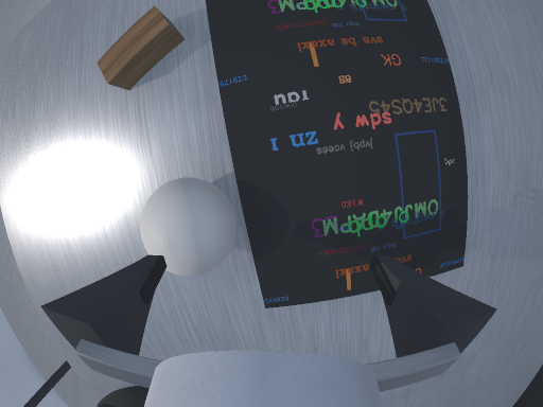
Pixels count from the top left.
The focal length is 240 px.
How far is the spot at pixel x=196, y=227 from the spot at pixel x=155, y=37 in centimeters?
about 12 centimeters
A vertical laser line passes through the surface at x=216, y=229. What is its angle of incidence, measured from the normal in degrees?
about 56°
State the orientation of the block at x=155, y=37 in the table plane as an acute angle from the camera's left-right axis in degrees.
about 35°
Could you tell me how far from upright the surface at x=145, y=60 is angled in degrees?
about 0°
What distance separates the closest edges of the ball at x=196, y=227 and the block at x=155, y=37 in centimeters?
about 8 centimeters
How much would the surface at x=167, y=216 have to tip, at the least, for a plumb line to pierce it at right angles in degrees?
about 26°
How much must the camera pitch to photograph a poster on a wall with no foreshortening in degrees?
about 77°
